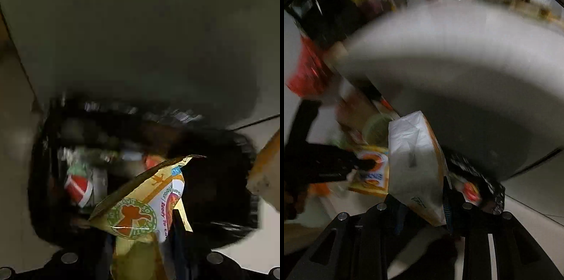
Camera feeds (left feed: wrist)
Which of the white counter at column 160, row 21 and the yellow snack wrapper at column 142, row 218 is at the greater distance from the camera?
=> That would be the white counter.
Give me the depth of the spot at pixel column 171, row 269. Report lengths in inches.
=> Looks like 3 in.
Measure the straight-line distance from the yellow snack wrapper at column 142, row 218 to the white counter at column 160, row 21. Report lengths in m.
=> Straight line: 0.13 m.
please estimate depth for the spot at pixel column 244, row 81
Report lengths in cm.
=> Around 21 cm.
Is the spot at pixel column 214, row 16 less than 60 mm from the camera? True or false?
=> false
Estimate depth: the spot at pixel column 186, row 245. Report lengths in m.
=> Maybe 0.08 m.
